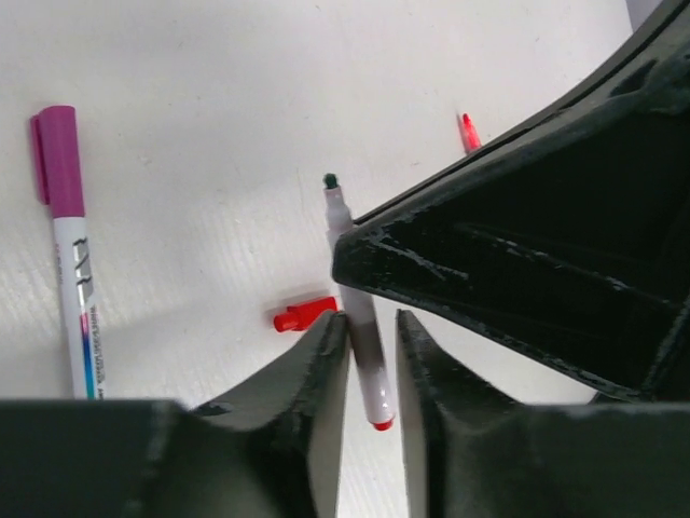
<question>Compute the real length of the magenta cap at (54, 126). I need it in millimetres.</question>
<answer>40 mm.</answer>
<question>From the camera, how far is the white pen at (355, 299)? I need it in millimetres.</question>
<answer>137 mm.</answer>
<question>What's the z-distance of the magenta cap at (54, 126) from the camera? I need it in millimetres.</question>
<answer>169 mm.</answer>
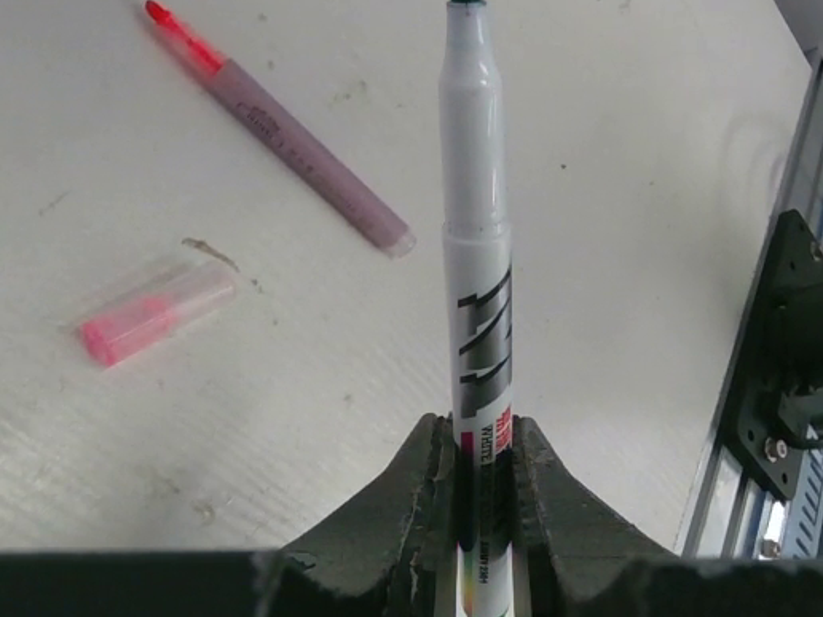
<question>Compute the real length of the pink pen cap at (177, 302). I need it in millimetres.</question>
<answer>43 mm.</answer>
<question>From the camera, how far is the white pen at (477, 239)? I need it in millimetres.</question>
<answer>99 mm.</answer>
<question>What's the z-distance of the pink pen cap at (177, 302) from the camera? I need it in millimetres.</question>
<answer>186 mm.</answer>
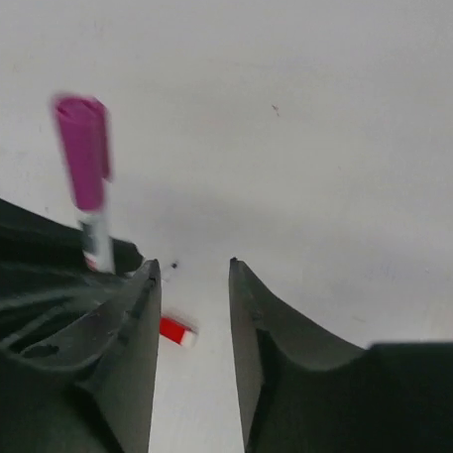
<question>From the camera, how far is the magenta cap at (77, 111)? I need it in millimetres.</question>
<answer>108 mm.</answer>
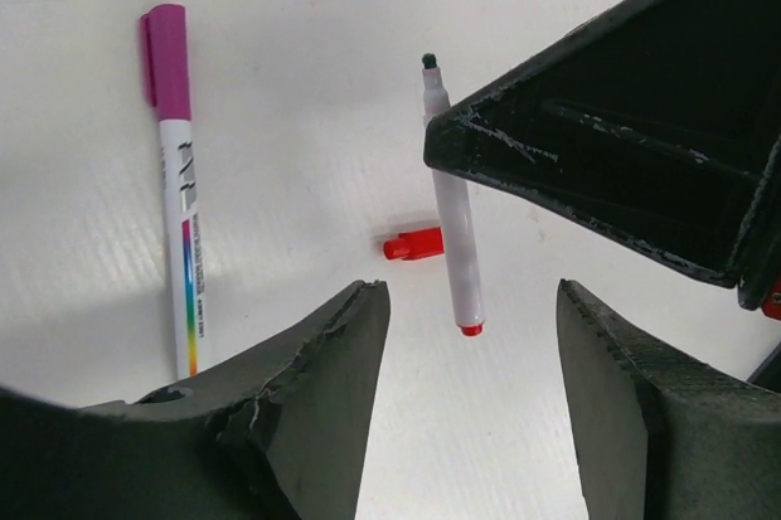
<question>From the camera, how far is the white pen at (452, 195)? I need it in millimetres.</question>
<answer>158 mm.</answer>
